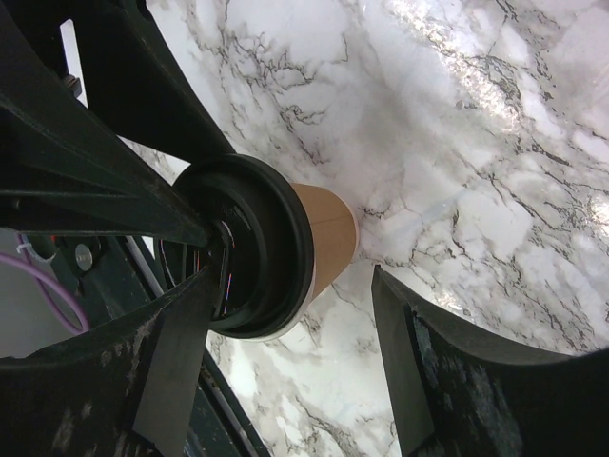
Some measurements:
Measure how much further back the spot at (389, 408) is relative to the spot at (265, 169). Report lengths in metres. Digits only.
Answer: 0.10
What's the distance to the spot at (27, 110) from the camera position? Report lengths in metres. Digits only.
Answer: 0.10
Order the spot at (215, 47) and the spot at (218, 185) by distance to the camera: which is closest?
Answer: spot at (218, 185)
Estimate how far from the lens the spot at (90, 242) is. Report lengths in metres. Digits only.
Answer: 0.39
